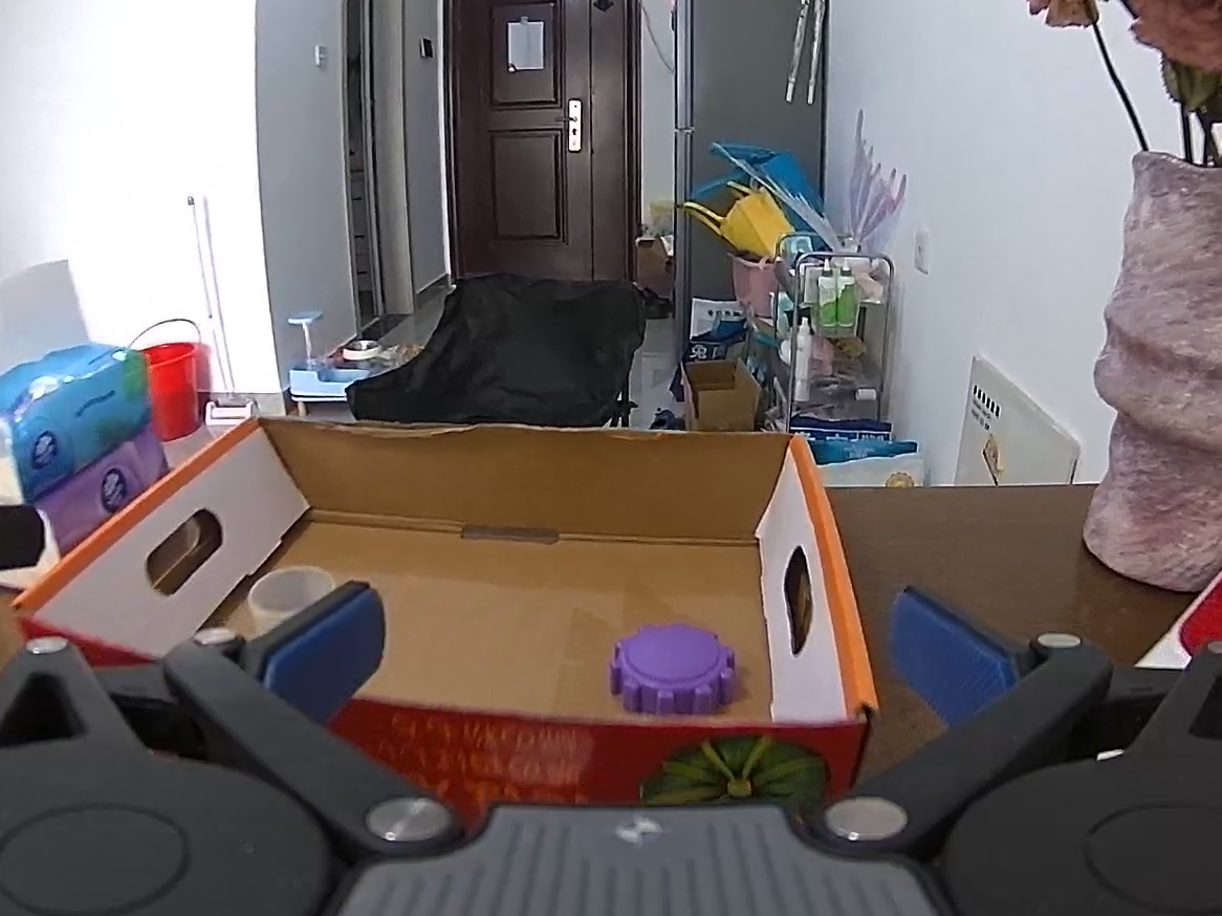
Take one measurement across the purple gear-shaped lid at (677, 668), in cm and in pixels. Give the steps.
Real span ≈ 5.3 cm
Edges: (610, 670), (736, 668)
Span in pixels = sqrt((736 - 610)^2 + (670 - 668)^2) = 126 px
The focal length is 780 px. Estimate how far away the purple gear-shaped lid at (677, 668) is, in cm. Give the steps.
Distance from the camera = focal length * real span / span in pixels = 780 * 5.3 / 126 = 32.8 cm
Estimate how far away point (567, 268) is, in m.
4.635
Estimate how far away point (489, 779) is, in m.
0.227
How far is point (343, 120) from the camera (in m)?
3.068
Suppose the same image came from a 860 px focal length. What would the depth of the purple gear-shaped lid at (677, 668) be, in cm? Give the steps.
Distance from the camera = focal length * real span / span in pixels = 860 * 5.3 / 126 = 36.2 cm
